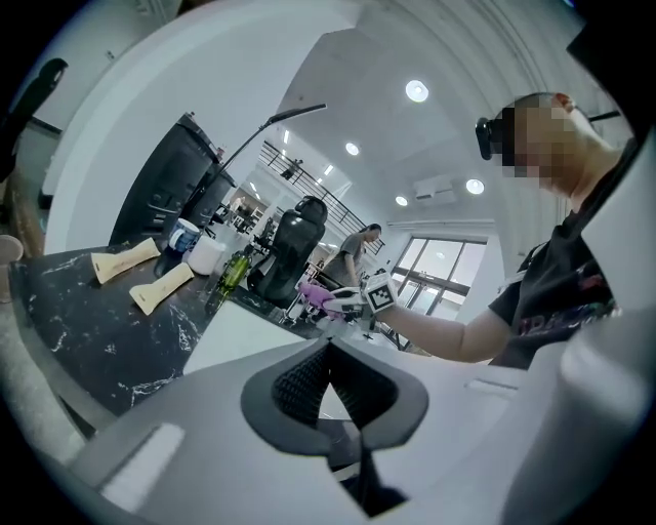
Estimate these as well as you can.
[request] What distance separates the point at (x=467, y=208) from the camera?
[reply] That's 151.4in.
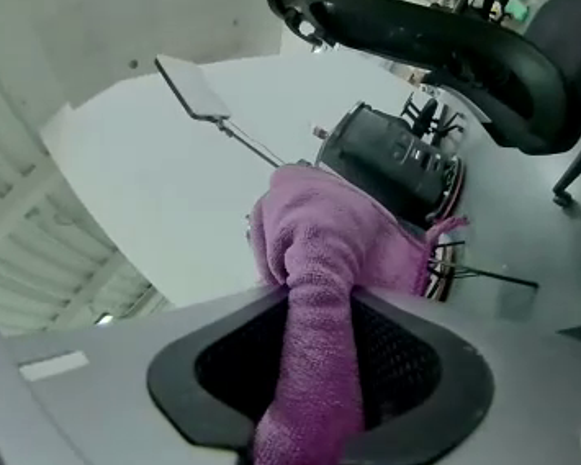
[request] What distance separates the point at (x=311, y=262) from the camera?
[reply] That's 4.1in.
